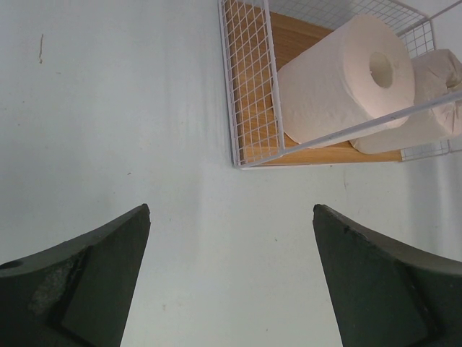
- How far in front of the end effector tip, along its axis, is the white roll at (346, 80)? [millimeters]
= 130
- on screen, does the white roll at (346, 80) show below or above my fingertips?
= above
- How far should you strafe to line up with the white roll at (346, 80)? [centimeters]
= 10.2 right
